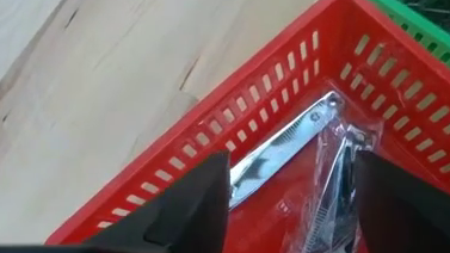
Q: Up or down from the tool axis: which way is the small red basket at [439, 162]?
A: It's down.
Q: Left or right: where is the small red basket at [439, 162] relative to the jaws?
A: Easy: right.
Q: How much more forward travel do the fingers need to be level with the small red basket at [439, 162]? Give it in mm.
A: Around 58 mm to go.
